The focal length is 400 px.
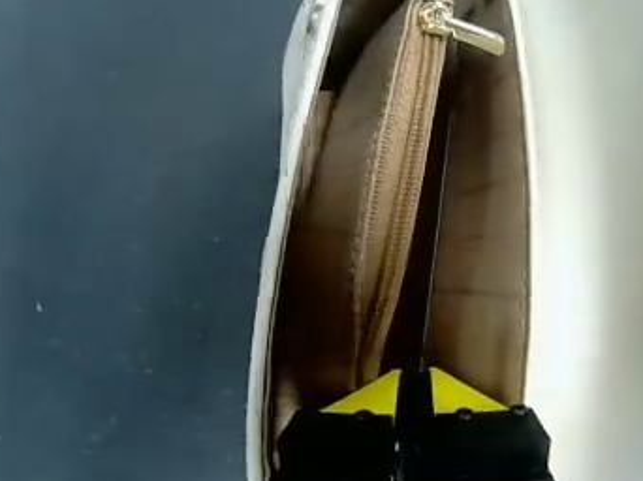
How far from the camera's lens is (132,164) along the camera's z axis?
0.584 feet

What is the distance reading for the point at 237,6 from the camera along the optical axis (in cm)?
19.4

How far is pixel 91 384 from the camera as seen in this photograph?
0.539ft

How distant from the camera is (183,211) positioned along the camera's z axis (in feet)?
0.60

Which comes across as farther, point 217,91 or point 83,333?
point 217,91

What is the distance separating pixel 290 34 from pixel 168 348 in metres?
0.17

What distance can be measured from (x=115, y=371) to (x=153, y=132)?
11.5 centimetres

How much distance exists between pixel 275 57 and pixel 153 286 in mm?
131

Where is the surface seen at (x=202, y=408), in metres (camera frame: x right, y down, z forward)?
(-0.061, 0.080, 0.175)

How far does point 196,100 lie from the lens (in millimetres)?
187

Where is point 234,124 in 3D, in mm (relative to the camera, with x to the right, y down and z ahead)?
(-45, -56, 190)

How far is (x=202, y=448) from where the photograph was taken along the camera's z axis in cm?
17.2

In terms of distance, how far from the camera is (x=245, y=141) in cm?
19.0

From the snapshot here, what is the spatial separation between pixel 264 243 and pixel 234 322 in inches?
1.57

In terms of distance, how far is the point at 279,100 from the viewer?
0.20 metres

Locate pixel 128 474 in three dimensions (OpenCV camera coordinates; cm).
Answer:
(-10.7, 11.8, 16.2)

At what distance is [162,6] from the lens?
18.5cm

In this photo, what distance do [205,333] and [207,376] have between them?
0.068ft
